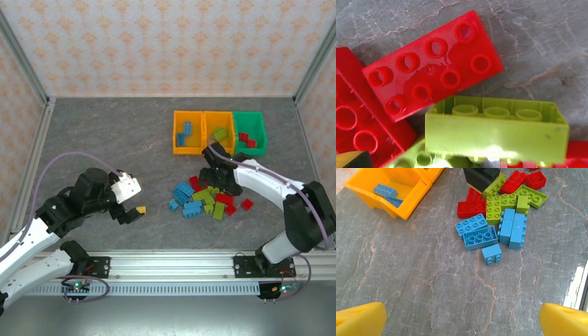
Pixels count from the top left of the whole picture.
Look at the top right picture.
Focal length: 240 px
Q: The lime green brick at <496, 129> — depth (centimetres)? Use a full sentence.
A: Seen from the camera, the lime green brick at <496, 129> lies at a depth of 10.8 cm.
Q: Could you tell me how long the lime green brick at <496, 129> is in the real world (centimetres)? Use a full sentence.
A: In the real world, the longest dimension of the lime green brick at <496, 129> is about 6.4 cm.
